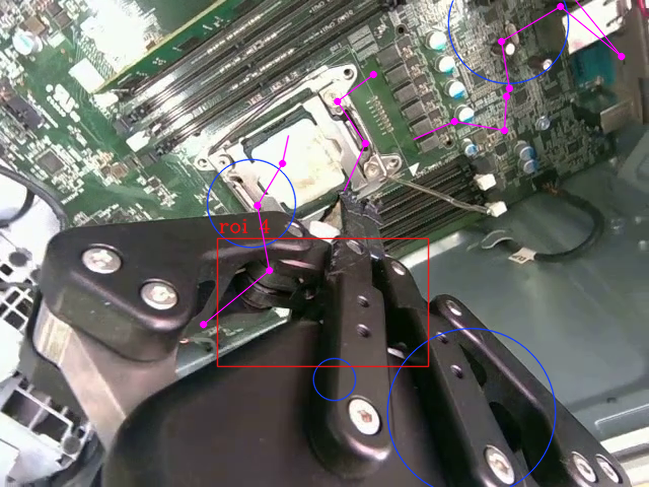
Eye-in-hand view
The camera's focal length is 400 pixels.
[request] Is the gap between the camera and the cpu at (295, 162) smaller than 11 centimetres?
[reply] Nope.
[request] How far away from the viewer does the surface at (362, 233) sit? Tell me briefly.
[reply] The camera is 13.8 centimetres from the surface at (362, 233).
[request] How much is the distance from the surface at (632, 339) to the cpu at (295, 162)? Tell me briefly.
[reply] roughly 17.2 centimetres
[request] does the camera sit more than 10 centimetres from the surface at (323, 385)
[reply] Nope.
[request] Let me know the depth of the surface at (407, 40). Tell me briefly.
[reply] Somewhere near 19.8 centimetres.
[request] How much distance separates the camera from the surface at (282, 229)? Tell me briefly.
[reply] About 11.0 centimetres from the camera.
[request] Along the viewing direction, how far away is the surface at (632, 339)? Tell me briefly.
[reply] Close to 15.7 centimetres.
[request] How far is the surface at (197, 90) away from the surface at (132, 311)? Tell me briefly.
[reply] 17.1 centimetres or so.
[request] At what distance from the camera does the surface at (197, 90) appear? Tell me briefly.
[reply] 20.6 centimetres or so.
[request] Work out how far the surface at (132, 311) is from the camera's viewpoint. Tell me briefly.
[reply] About 6.4 centimetres from the camera.
